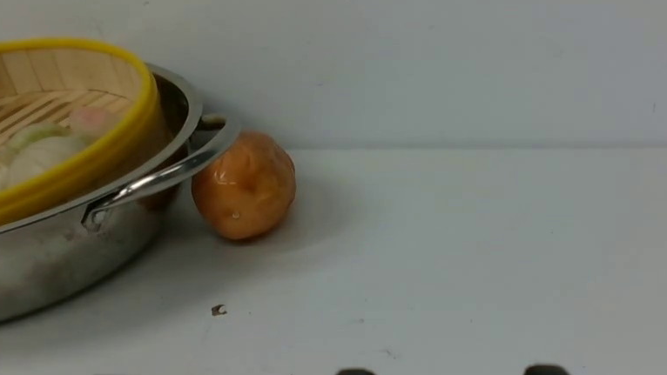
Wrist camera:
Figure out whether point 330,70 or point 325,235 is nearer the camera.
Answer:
Point 325,235
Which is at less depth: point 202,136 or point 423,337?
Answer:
Point 423,337
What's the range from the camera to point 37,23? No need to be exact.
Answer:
64 centimeters
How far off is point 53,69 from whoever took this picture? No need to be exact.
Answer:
59 centimeters
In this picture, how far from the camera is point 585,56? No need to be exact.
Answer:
56 centimeters
